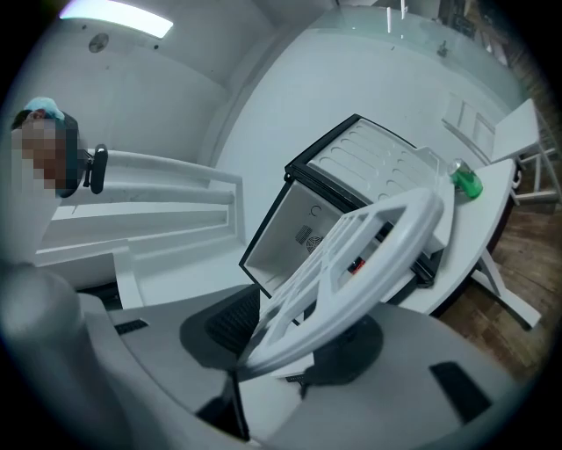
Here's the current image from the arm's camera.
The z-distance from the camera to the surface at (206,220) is 1210 millimetres.
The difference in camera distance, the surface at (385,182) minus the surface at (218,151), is -1248 millimetres.
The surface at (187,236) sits 965 millimetres from the camera.
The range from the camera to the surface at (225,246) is 1127 millimetres.
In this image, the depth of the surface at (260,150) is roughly 1060 millimetres.
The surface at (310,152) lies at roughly 331 millimetres from the camera.
